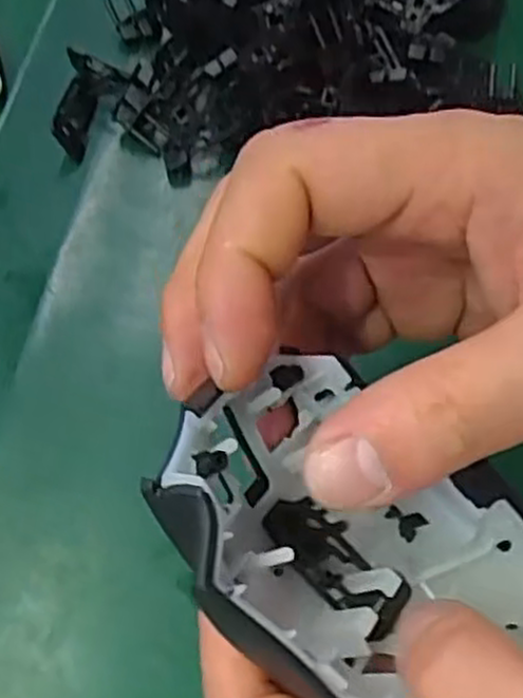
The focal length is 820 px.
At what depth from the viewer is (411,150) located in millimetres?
178

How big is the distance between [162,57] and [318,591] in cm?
27.0

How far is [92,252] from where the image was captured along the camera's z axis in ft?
1.14

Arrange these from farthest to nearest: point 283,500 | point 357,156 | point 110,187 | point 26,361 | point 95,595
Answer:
point 110,187 → point 26,361 → point 95,595 → point 283,500 → point 357,156

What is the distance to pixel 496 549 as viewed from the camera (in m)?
0.21

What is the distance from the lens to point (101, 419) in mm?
316

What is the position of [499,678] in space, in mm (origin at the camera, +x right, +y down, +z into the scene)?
(47, 65, 159)

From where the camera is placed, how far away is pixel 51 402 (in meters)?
0.32

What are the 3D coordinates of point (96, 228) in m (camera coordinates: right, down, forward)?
(-0.071, -0.051, 0.355)

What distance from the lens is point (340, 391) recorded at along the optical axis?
0.659 feet

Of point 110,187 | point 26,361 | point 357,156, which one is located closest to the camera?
point 357,156

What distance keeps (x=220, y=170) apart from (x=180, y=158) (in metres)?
0.03

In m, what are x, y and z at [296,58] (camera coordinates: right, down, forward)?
(0.014, -0.124, 0.369)

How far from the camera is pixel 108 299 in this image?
0.34 metres

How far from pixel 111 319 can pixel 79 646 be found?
0.13 m

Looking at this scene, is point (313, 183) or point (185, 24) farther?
point (185, 24)

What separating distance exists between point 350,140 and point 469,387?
5.7cm

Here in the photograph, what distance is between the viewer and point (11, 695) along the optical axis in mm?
261

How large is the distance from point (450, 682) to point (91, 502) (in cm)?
17.3

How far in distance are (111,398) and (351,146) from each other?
0.576ft

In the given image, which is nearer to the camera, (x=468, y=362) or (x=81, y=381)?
(x=468, y=362)

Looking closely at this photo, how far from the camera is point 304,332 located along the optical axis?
0.23 metres

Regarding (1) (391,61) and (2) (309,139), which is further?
(1) (391,61)
